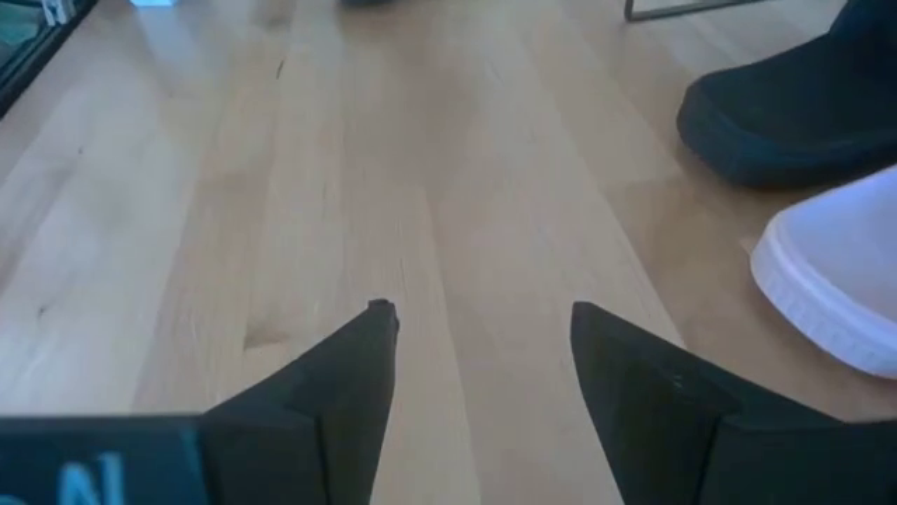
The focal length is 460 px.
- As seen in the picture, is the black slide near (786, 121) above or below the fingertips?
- In the picture, the black slide near (786, 121) is above the fingertips.
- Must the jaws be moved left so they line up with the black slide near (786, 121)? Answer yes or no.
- no
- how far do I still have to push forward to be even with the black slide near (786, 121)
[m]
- 0.137 m from the fingertips.
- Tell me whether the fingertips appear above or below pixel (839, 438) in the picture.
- In the picture, the fingertips are above pixel (839, 438).
